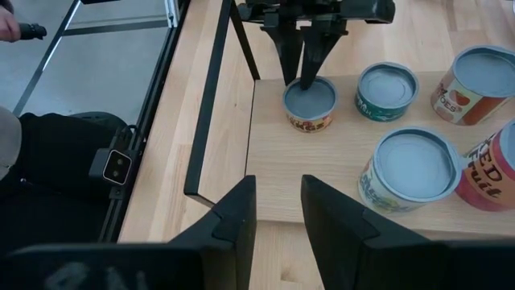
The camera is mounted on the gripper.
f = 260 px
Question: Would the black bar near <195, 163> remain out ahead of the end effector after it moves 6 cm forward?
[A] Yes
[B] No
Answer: [A] Yes

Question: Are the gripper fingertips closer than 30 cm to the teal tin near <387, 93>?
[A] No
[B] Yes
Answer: [B] Yes

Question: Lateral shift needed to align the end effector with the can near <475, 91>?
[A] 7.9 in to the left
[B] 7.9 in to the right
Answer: [B] 7.9 in to the right

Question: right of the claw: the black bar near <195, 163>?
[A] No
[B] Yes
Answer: [A] No

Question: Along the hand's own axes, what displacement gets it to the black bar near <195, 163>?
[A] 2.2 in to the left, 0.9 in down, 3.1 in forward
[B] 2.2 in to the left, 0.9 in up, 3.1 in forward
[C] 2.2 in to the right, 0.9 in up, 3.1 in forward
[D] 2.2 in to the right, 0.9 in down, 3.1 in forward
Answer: [A] 2.2 in to the left, 0.9 in down, 3.1 in forward

